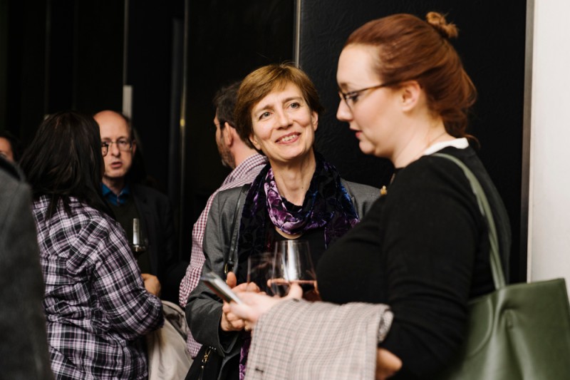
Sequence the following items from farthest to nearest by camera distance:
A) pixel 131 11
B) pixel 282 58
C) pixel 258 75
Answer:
1. pixel 131 11
2. pixel 282 58
3. pixel 258 75

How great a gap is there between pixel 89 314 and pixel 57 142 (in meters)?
0.66

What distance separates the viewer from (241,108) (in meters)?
2.77

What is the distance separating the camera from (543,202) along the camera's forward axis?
9.04 ft

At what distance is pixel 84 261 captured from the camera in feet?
9.04

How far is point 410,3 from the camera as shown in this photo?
10.5 feet

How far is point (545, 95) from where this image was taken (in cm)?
277

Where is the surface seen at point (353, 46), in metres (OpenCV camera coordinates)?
(0.15, -0.32, 1.76)

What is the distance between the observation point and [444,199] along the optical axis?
5.06ft

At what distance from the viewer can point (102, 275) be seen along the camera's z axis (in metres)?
2.78

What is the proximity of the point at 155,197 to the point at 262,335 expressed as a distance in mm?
2945

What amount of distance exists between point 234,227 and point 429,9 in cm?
128

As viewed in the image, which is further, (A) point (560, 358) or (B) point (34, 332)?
(A) point (560, 358)

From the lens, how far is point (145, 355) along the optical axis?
3.15 metres

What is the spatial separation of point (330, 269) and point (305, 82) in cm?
118

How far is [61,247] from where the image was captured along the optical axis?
273 centimetres

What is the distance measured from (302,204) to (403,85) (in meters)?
1.02

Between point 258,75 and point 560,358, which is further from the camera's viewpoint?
point 258,75

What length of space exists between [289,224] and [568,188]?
947 millimetres

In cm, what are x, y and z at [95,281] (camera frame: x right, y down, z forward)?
(-68, 33, 280)

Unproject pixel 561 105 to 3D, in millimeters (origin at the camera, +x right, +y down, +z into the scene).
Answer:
(947, -288, 2688)

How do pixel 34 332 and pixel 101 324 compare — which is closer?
pixel 34 332

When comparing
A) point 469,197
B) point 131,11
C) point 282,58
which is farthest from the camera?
point 131,11
